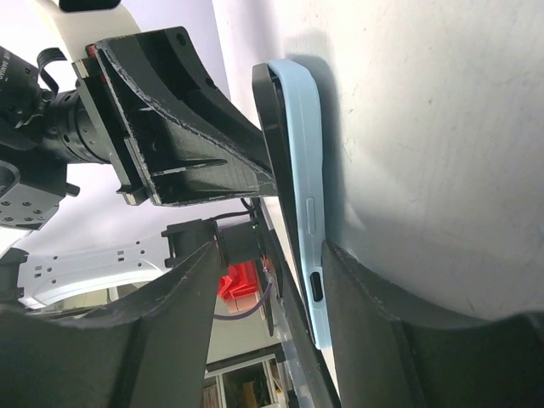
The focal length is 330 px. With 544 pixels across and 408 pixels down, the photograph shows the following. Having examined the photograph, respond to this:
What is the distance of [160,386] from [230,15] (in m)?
0.383

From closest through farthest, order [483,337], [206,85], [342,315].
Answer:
[483,337], [342,315], [206,85]

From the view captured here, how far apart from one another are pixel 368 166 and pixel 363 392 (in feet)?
0.222

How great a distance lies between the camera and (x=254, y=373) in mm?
2482

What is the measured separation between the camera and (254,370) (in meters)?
2.491

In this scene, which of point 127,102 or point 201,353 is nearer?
point 201,353

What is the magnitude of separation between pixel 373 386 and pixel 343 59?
97 mm

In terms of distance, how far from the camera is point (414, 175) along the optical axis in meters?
0.086

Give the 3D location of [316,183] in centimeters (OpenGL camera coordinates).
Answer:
(1.8, 1.0, -13.7)

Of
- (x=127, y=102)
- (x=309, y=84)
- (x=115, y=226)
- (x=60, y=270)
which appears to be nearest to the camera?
(x=309, y=84)

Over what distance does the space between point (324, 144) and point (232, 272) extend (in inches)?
30.12

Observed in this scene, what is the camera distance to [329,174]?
154 mm

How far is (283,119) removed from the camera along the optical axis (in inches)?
5.02

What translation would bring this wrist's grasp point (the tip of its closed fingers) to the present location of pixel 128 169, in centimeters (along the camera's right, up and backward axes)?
(-9.1, 4.2, -6.1)

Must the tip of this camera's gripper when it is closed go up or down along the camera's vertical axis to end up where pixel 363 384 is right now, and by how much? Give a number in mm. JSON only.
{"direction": "down", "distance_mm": 25}

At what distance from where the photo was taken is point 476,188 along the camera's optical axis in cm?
6.5

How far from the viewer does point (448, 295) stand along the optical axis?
0.274ft

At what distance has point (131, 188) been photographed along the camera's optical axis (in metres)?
0.213

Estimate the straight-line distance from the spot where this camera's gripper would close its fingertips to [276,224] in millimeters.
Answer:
260

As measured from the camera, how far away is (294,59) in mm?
166

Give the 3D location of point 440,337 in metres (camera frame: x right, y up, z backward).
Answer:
(0.023, -0.017, -0.044)

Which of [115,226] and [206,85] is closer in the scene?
[206,85]

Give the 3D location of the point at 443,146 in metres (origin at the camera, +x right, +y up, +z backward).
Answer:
(0.037, 0.014, -0.072)

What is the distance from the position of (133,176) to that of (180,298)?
151 millimetres

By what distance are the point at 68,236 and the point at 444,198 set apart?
0.859 meters

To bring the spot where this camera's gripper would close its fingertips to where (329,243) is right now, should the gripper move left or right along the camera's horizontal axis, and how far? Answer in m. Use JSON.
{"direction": "right", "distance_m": 0.025}

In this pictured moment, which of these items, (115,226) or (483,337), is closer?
(483,337)
